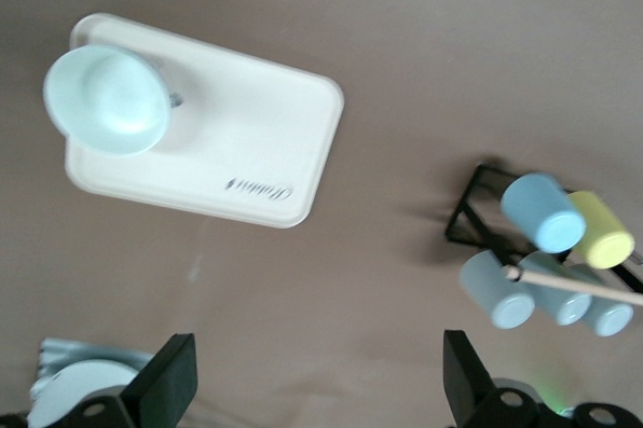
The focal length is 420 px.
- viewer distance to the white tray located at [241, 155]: 22 inches.
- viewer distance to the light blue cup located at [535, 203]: 19 inches.
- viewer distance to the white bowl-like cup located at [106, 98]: 19 inches.
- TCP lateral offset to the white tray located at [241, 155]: 5 inches left.
